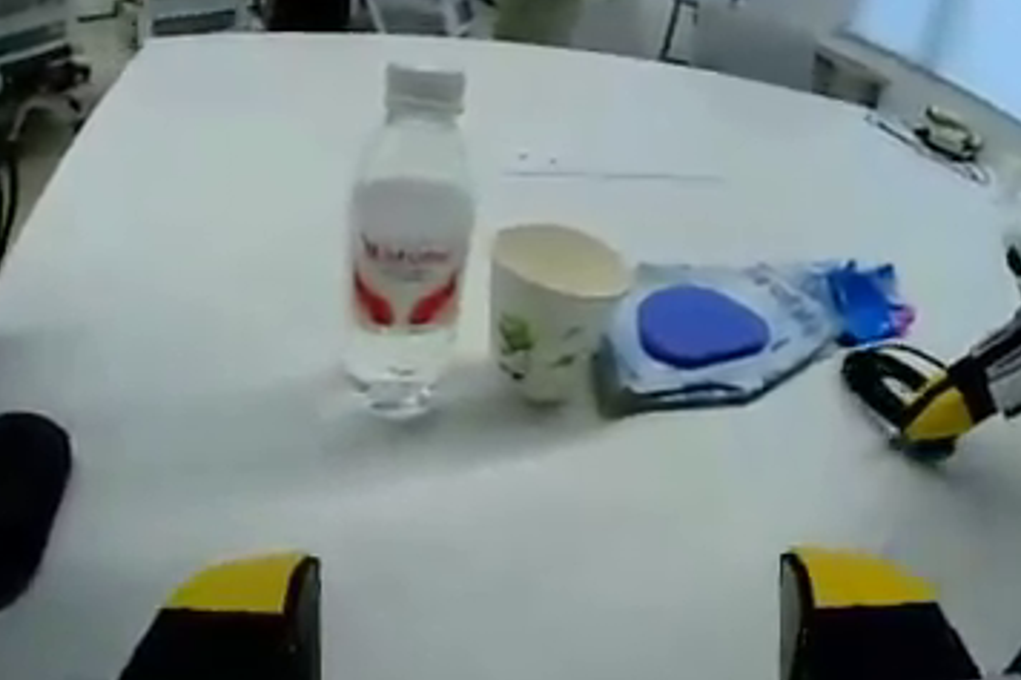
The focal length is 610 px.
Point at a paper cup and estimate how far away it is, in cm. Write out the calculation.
Pixel: (554, 279)
Opposite edges: (560, 228), (560, 400)
Apparent span = 400 − 228 = 172 px
Actual span ≈ 9.3 cm
Depth = focal length × actual span ÷ apparent span = 610 × 9.3 ÷ 172 = 33.0 cm
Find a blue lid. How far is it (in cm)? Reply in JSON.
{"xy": [689, 328], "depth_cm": 40.1}
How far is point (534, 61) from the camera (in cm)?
101.4
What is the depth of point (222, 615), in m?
0.079
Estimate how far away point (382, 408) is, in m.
0.294
